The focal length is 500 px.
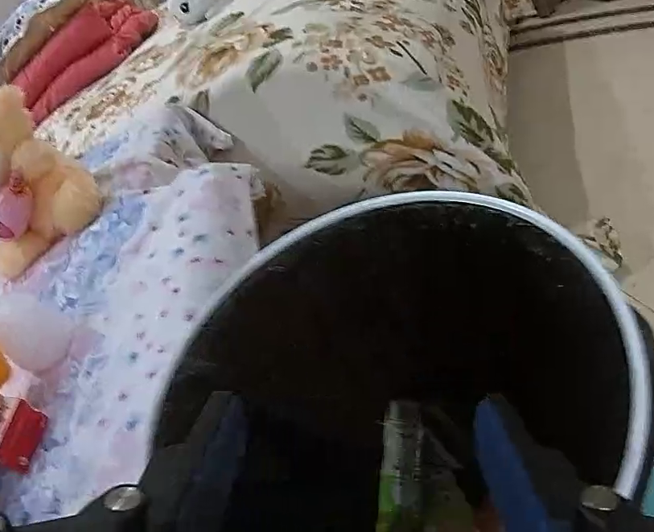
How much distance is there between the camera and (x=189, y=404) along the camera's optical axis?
224 millimetres

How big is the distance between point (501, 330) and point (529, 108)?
1.030 metres

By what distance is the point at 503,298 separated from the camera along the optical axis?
226mm

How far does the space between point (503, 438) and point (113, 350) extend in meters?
0.301

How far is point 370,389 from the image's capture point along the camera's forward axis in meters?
0.285

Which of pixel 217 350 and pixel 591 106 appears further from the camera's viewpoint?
pixel 591 106

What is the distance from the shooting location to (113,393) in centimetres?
29.4

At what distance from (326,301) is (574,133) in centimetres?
94.3

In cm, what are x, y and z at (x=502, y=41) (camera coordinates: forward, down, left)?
(106.0, -54.7, -41.8)

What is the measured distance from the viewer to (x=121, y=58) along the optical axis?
1.107 meters

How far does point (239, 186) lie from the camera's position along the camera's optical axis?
0.452 m

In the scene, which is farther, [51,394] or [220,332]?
[51,394]

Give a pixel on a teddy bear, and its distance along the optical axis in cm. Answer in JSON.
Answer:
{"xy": [19, 181], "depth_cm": 47.2}

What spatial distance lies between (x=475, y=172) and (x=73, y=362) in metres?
0.497

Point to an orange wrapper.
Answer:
(486, 531)

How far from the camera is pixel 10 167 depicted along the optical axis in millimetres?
472

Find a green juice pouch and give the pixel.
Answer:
[413, 515]

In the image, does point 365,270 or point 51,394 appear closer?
point 365,270

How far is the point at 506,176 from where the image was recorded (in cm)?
61.0

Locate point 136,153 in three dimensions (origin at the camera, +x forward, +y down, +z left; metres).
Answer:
(0.589, -0.143, 0.244)
